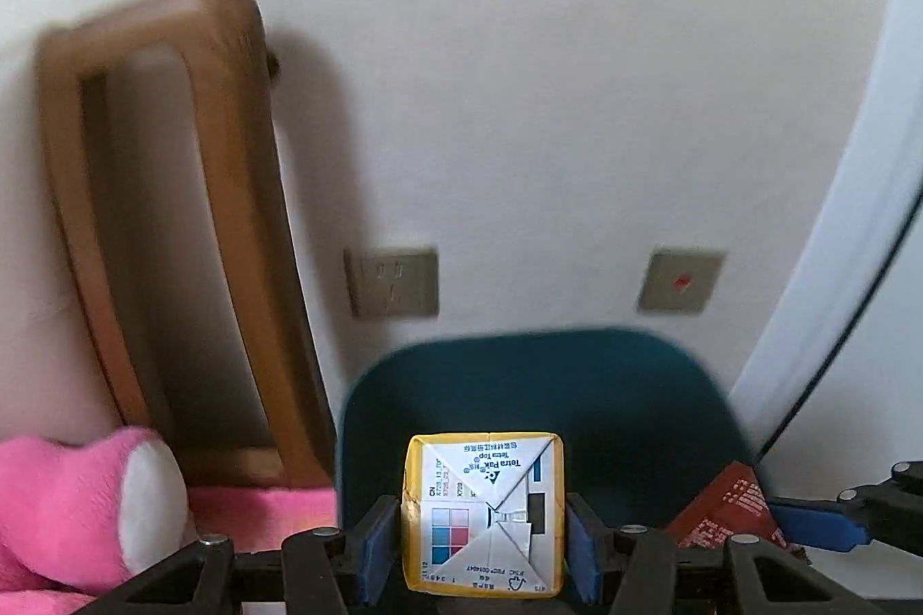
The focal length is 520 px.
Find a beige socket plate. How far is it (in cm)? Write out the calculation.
Pixel: (392, 283)
Edge pixels: (347, 284), (438, 281)
Apparent span = sqrt((438 - 347)^2 + (284 - 281)^2) = 91 px
Physical span: about 7.9 cm
Depth = focal length * physical span / apparent span = 520 * 7.9 / 91 = 45.1 cm
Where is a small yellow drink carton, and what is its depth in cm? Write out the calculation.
Pixel: (484, 515)
Edge pixels: (483, 433), (483, 597)
Apparent span = 597 - 433 = 164 px
Physical span: about 4.0 cm
Depth = focal length * physical span / apparent span = 520 * 4.0 / 164 = 12.7 cm
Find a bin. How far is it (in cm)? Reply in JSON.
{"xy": [553, 407], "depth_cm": 32.9}
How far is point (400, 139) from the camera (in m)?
0.33
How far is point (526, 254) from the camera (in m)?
0.42
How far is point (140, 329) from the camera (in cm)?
35.7
